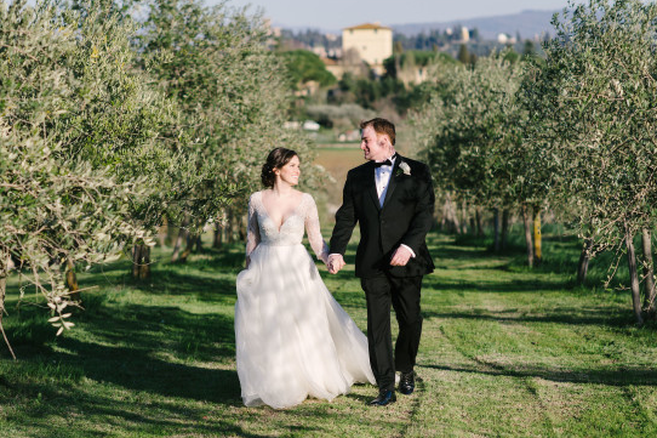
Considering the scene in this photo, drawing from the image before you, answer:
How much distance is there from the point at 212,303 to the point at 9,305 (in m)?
7.03

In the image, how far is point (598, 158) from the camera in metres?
10.5

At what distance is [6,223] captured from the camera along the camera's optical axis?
6.39 metres

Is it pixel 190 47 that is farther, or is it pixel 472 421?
pixel 190 47

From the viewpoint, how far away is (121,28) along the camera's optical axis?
1222 cm

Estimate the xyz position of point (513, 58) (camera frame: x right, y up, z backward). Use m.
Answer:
(11.90, 10.30, -51.26)

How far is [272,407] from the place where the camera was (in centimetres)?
866

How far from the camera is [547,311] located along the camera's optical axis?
56.1ft

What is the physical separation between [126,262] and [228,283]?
42.5 ft

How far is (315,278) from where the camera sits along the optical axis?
30.6ft

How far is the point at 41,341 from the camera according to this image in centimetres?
1341

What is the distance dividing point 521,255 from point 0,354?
74.6ft

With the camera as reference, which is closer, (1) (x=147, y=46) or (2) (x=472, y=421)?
(2) (x=472, y=421)

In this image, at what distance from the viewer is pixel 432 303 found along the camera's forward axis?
18.6 m

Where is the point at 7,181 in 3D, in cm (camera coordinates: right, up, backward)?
(-278, 33, -676)

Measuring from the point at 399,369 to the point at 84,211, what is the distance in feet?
13.1

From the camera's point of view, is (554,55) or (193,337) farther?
(554,55)

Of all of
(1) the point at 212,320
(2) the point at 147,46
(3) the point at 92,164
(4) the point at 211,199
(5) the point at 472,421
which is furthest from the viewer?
(2) the point at 147,46

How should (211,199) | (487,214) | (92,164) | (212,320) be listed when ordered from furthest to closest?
(487,214) > (212,320) > (211,199) > (92,164)

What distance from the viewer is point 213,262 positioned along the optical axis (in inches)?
1166

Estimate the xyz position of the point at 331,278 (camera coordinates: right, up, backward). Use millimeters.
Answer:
(93, -1851, -24439)

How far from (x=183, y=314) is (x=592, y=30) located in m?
10.2

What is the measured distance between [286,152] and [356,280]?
15.5 metres
